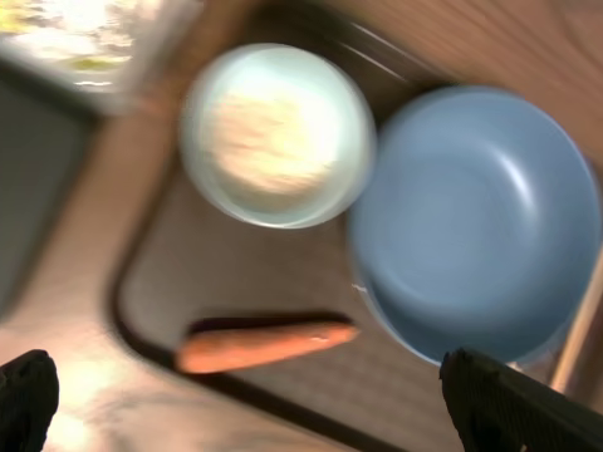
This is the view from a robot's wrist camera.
(1) the small light blue bowl at pixel (264,68) less than 13 centimeters from the end effector fingertips
Solution: No.
(2) the black tray at pixel (216,268) less than 8.5 centimeters from the end effector fingertips
Solution: No.
(3) the carrot at pixel (222,350) less than 8.4 centimeters from the end effector fingertips
Solution: No.
